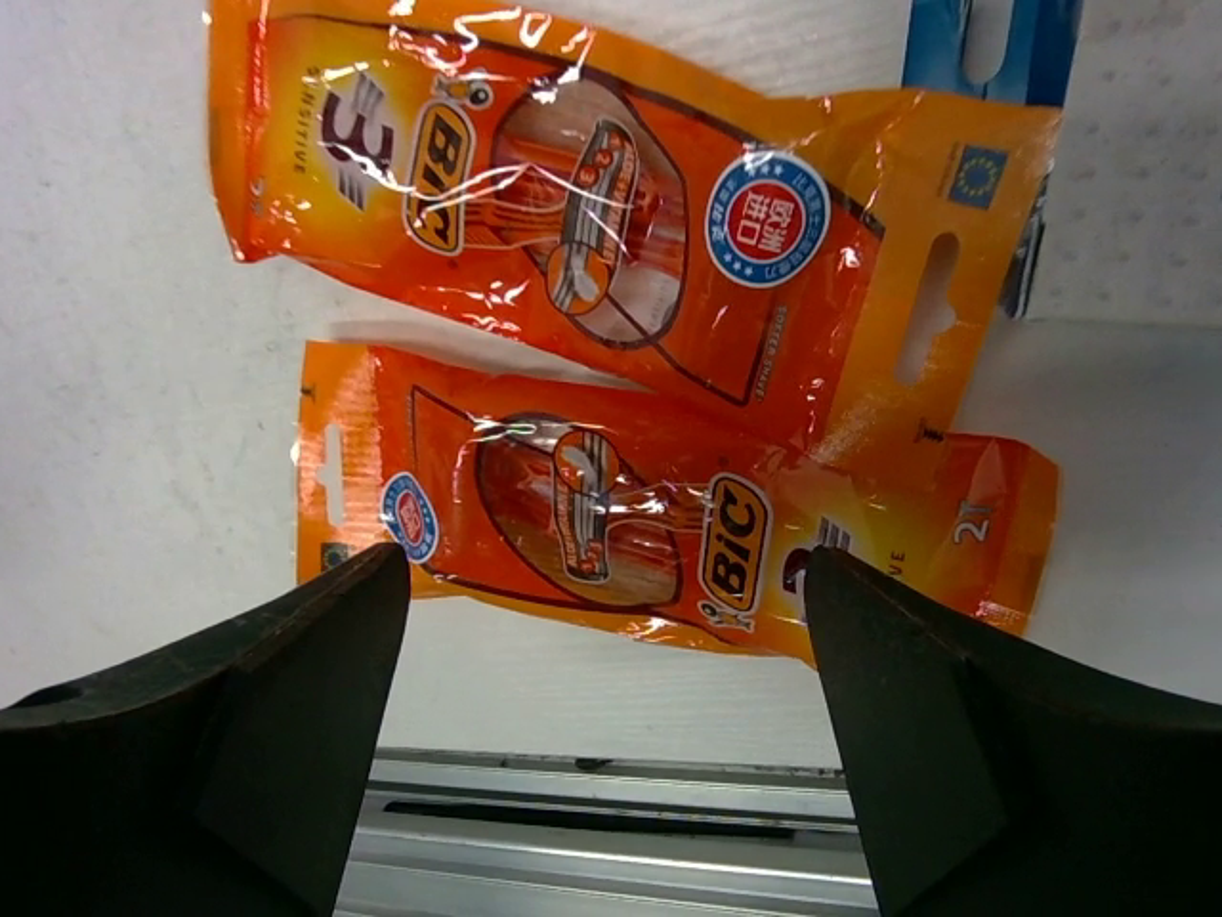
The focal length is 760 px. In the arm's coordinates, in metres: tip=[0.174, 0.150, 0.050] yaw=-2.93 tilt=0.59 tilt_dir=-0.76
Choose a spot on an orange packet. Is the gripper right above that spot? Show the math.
Orange packet: pixel (583, 505)
Where the gripper would land: (641, 488)
Offset right in the image: about -0.015 m
Offset up in the image: about -0.007 m
Image right, in the arm's axes = (cos(yaw), sin(yaw)) = (cos(-2.93), sin(-2.93)) = (-0.978, -0.210)
Image up, in the arm's axes = (-sin(yaw), cos(yaw)) = (0.210, -0.978)
Move = offset right * image right + offset up * image up = -0.015 * (-0.978, -0.210) + (-0.007) * (0.210, -0.978) = (0.013, 0.010) m
New position = tip + move = (0.174, 0.150) + (0.013, 0.010) = (0.187, 0.160) m
Length of the move = sqrt(0.013^2 + 0.010^2) = 0.016 m
Lined up (within 0.02 m)? 0.016 < 0.02, so yes
